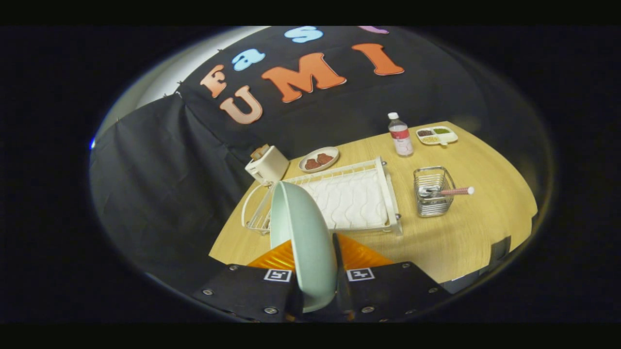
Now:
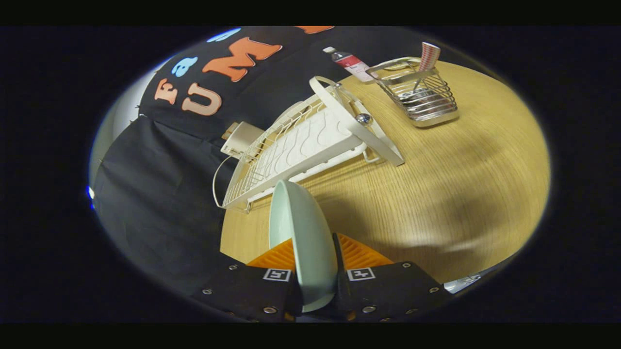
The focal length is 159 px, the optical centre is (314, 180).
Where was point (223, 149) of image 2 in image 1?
[248, 168]
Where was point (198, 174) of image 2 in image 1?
[205, 176]
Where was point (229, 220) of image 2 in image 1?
[230, 230]
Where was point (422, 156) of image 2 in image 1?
[412, 233]
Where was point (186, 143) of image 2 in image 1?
[205, 139]
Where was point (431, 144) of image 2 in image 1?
[421, 228]
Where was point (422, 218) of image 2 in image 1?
hidden
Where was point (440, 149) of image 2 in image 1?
[425, 232]
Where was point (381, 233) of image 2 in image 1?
hidden
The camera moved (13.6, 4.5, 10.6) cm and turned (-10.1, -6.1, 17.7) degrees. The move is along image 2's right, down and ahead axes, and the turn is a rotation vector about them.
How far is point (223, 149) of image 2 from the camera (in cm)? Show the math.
In image 1: (248, 168)
Lens distortion: too large to triangulate
Estimated depth ≈ 58.6 cm
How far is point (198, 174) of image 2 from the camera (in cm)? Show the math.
In image 1: (205, 176)
Lens distortion: too large to triangulate
Estimated depth ≈ 88.6 cm
